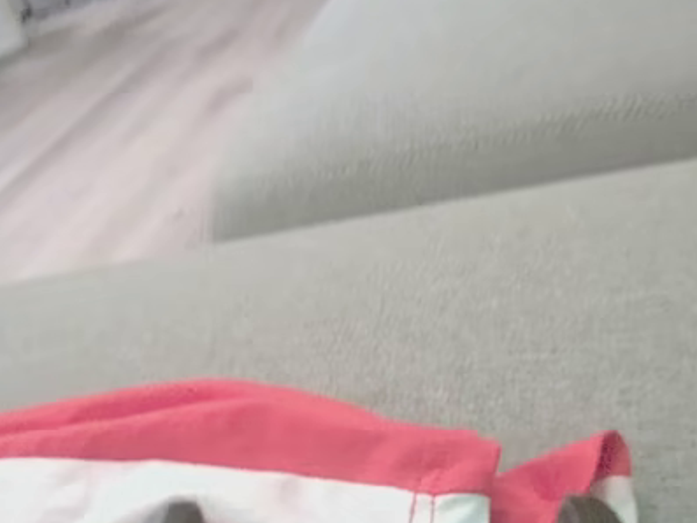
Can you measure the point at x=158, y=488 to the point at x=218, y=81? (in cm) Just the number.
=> 220.6
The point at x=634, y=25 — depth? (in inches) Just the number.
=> 25.4
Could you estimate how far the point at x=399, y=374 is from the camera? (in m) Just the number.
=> 0.301
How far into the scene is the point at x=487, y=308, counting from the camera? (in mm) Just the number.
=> 325
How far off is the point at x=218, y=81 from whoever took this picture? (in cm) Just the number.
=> 234.0
